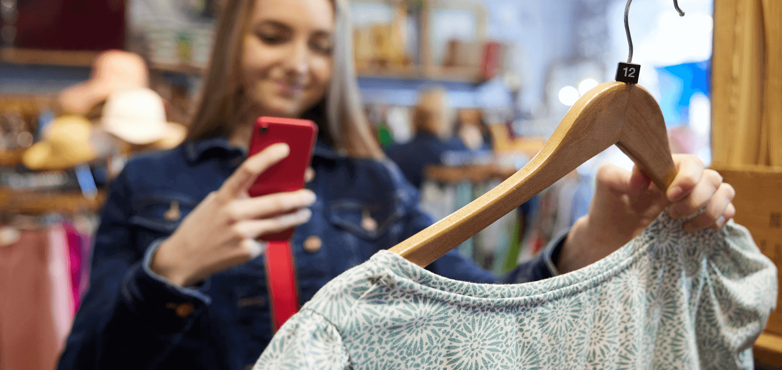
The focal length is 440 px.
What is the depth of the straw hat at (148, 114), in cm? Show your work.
Opposite edges: (101, 117), (186, 130)
Physical size ≈ 28.1 cm
Apparent size = √((186 − 101)² + (130 − 117)²) = 86 px
Depth = focal length × physical size ÷ apparent size = 440 × 28.1 ÷ 86 = 143.8 cm
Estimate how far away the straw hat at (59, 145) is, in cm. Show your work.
Opposite edges: (22, 153), (96, 153)
Physical size ≈ 24.3 cm
Apparent size = 96 − 22 = 74 px
Depth = focal length × physical size ÷ apparent size = 440 × 24.3 ÷ 74 = 144.5 cm
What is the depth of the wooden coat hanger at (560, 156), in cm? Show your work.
Opposite edges: (389, 250), (672, 160)
Physical size ≈ 25.9 cm
Apparent size = √((672 − 389)² + (250 − 160)²) = 297 px
Depth = focal length × physical size ÷ apparent size = 440 × 25.9 ÷ 297 = 38.4 cm
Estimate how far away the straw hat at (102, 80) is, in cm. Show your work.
Opposite edges: (58, 100), (145, 63)
Physical size ≈ 36.5 cm
Apparent size = √((145 − 58)² + (100 − 63)²) = 95 px
Depth = focal length × physical size ÷ apparent size = 440 × 36.5 ÷ 95 = 169.1 cm
